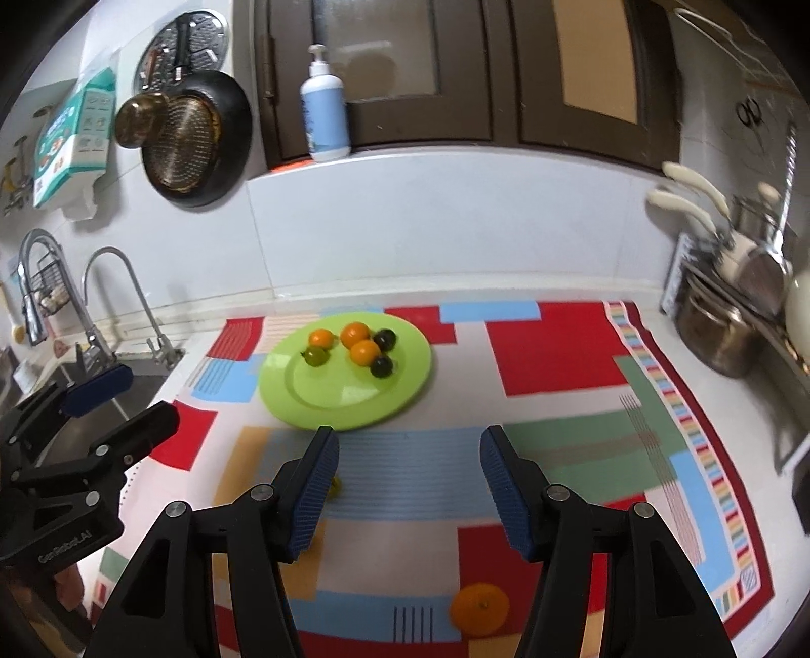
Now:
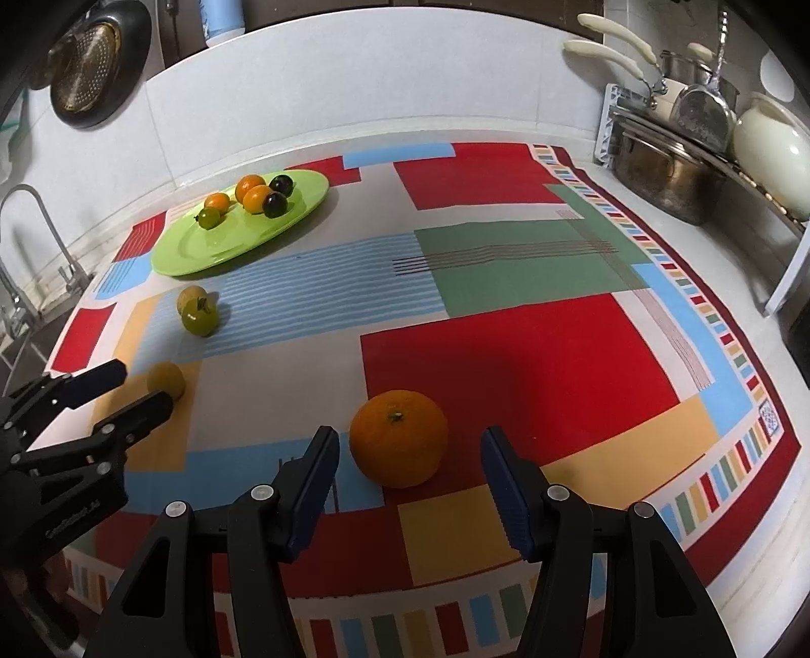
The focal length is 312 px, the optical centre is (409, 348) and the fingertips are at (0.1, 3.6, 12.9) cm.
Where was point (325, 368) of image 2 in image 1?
[427, 550]
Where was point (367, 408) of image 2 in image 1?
[462, 594]
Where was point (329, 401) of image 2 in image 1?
[428, 578]
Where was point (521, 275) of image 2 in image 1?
[580, 480]
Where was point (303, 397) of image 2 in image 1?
[411, 570]
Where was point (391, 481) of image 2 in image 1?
[471, 633]
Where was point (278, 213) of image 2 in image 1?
[384, 374]
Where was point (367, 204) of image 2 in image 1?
[463, 379]
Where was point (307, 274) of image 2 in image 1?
[414, 458]
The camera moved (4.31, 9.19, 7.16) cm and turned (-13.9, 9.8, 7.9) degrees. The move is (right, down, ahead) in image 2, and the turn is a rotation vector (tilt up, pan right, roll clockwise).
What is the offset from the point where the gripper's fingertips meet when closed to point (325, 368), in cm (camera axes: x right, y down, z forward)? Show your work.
In image 1: (427, 550)
Lens distortion: too large to triangulate
Depth ≈ 17.1 cm
Right of the camera = (x - centre x) × depth / focal length = (325 - 409) × 17.1 / 312 = -4.6 cm
Down from the camera = (y - centre y) × depth / focal length = (368 - 348) × 17.1 / 312 = 1.1 cm
Offset = (right, down, depth) - fingertips = (-4.6, 1.1, 17.1) - (0.1, 3.6, 12.9) = (-4.7, -2.5, 4.2) cm
Between the fingers? no
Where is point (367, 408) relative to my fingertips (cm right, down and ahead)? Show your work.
In image 1: (462, 594)
Lens distortion: too large to triangulate
Depth ≈ 12.1 cm
Right of the camera = (x - centre x) × depth / focal length = (367 - 409) × 12.1 / 312 = -1.6 cm
Down from the camera = (y - centre y) × depth / focal length = (408 - 348) × 12.1 / 312 = 2.3 cm
Offset = (right, down, depth) - fingertips = (-1.6, 2.3, 12.1) - (0.1, 3.6, 12.9) = (-1.7, -1.3, -0.8) cm
Between the fingers? maybe
